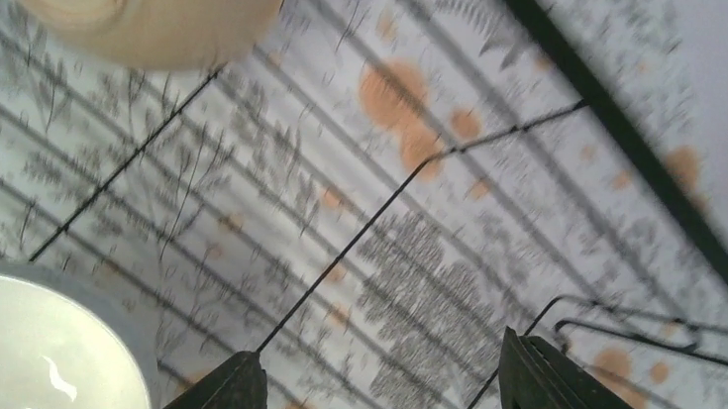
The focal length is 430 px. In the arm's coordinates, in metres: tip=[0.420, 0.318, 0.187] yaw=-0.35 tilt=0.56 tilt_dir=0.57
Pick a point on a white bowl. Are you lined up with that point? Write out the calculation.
White bowl: pixel (53, 368)
Where the gripper would land: (283, 277)
Gap right in the image ≈ -0.119 m
Gap up in the image ≈ -0.040 m
Image right, in the arm's axes = (cos(yaw), sin(yaw)) = (cos(-0.35), sin(-0.35)) = (0.939, -0.343)
Image up, in the arm's axes = (-sin(yaw), cos(yaw)) = (0.343, 0.939)
Move = gap right × image right + gap up × image up = -0.119 × (0.939, -0.343) + (-0.040) × (0.343, 0.939) = (-0.125, 0.003) m
Goal = tip + move = (0.420, 0.318) + (-0.125, 0.003) = (0.295, 0.321) m
Length of the move = √((-0.125)² + 0.003²) = 0.125 m
Lined up (within 0.02 m)? 0.125 ≥ 0.02, so no
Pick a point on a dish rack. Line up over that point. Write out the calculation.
Dish rack: pixel (619, 322)
Where the gripper would land: (283, 277)
Gap right in the image ≈ 0.268 m
Gap up in the image ≈ -0.050 m
Image right, in the arm's axes = (cos(yaw), sin(yaw)) = (cos(-0.35), sin(-0.35)) = (0.939, -0.343)
Image up, in the arm's axes = (-sin(yaw), cos(yaw)) = (0.343, 0.939)
Move = gap right × image right + gap up × image up = 0.268 × (0.939, -0.343) + (-0.050) × (0.343, 0.939) = (0.235, -0.139) m
Goal = tip + move = (0.420, 0.318) + (0.235, -0.139) = (0.655, 0.179) m
Length of the move = √(0.235² + (-0.139)²) = 0.273 m
Lined up to begin with (within 0.02 m)? 0.273 ≥ 0.02, so no
